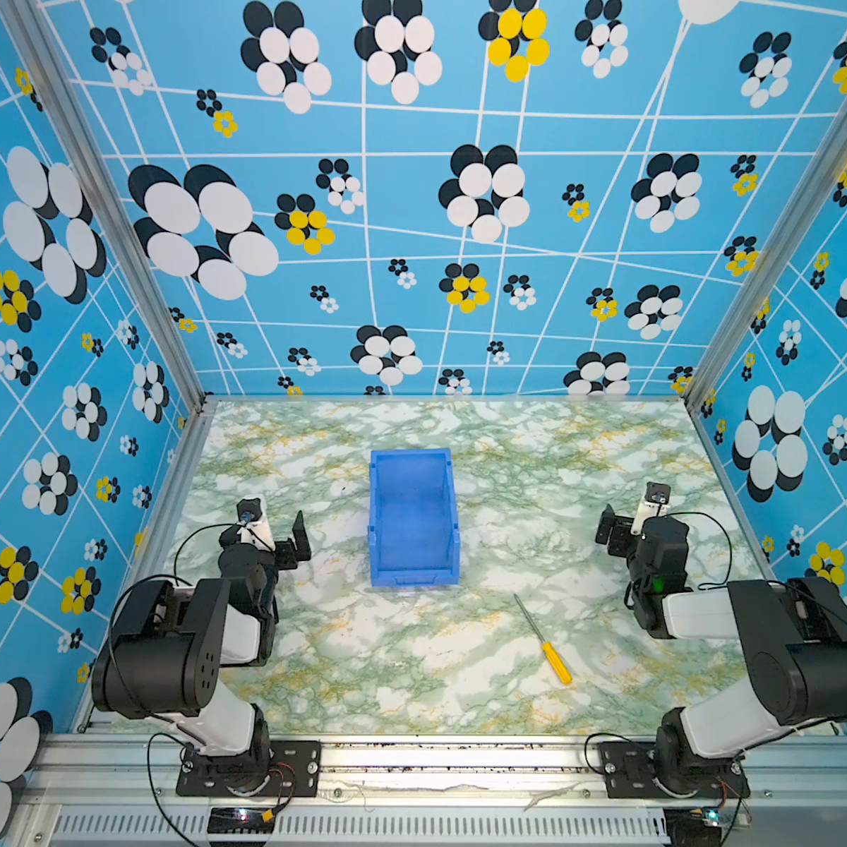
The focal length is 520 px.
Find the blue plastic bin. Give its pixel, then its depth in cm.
(412, 513), 102.7 cm
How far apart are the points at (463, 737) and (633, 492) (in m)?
0.575
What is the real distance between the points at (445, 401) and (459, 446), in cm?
13.8
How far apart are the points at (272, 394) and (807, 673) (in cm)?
110.2
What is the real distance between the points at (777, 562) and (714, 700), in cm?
52.0
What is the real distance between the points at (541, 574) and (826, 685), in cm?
51.9
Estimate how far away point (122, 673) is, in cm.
45.1
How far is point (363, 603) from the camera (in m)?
0.916
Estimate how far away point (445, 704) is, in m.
0.809
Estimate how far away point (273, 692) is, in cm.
82.3
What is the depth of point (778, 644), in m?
0.471
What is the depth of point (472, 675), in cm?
83.9
